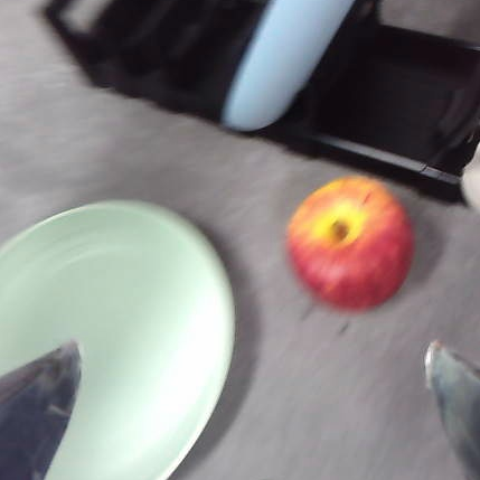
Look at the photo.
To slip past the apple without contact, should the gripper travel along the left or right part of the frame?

Left.

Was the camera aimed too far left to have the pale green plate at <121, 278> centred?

No.

